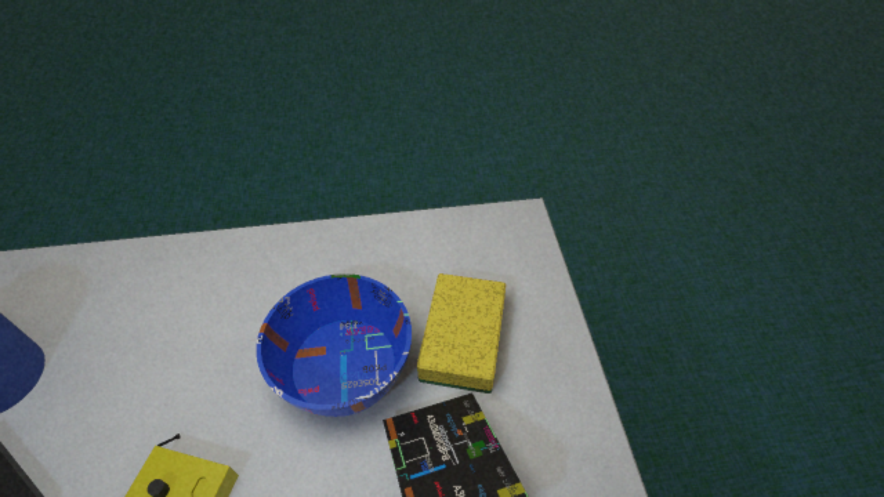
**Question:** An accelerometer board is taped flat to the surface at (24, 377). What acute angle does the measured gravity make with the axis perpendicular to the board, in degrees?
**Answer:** 89

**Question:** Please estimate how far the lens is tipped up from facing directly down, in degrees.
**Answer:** 40

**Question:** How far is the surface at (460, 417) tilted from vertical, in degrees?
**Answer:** 61

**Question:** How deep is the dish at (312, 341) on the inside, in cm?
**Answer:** 5.3

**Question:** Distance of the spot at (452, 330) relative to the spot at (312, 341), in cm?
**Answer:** 14.0

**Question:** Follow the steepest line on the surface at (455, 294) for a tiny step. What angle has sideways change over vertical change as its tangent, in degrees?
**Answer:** 90

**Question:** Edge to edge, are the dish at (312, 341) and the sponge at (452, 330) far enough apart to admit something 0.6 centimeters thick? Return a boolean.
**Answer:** true

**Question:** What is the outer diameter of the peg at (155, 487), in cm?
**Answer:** 1.2

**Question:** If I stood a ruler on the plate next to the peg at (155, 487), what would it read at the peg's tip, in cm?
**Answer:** 1.1

